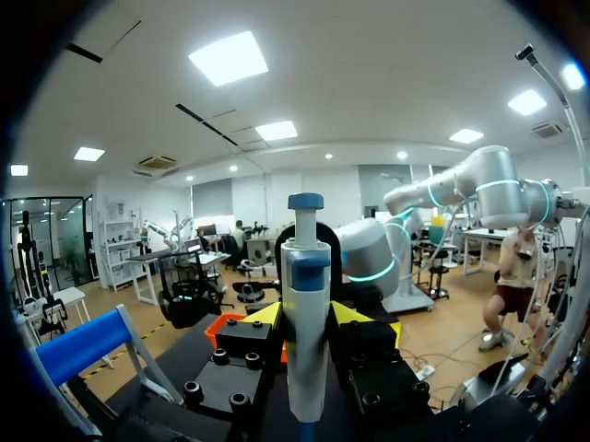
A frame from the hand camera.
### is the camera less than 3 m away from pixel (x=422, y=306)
Yes.

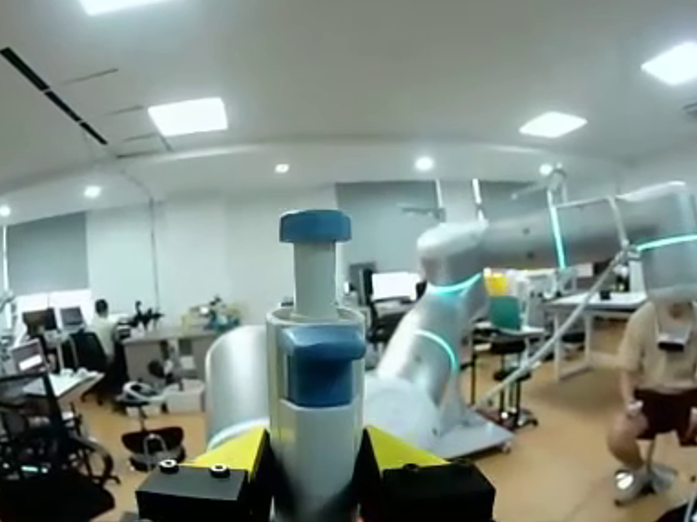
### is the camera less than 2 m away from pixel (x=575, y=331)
No.

